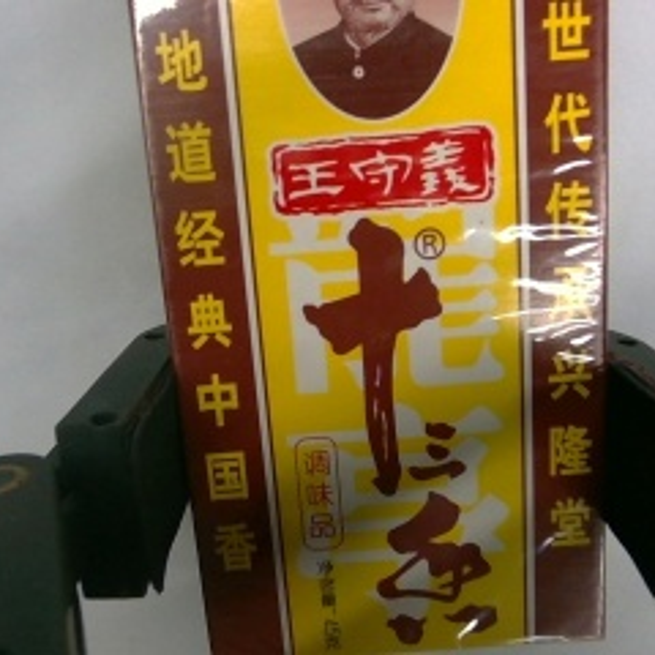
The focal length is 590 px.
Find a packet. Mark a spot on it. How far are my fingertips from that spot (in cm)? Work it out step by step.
Where the fingertips would meet: pixel (378, 367), depth: about 11.4 cm
Packet: pixel (377, 170), depth: about 6.9 cm
Ahead = object depth - fingertip depth = 6.9 - 11.4 = -4.5 cm
Right of the fingertips: about -0.4 cm
Down from the fingertips: about -2.6 cm
Straight-line distance = sqrt(ahead^2 + right^2 + down^2) = sqrt((-4.5)^2 + (-0.4)^2 + (-2.6)^2) = 5.2 cm
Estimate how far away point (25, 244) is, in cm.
10.5
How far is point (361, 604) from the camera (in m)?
0.081
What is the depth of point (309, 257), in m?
0.071
